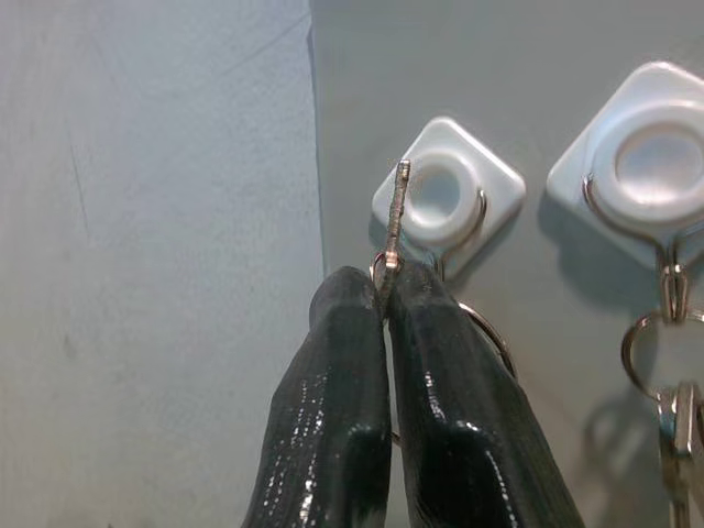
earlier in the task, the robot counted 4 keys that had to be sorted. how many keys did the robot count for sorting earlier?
4 keys

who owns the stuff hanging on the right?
i can't tell who owns it from a photo.

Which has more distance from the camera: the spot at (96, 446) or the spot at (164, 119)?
spot at (96, 446)

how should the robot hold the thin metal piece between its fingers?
keep a firm, steady grip on it so it doesn't twist or slip out.

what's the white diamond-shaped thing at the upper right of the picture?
a white hook

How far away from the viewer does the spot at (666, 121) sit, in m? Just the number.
0.098

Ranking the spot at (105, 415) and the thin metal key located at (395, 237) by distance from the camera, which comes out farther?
spot at (105, 415)

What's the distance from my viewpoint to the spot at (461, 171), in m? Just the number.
0.126

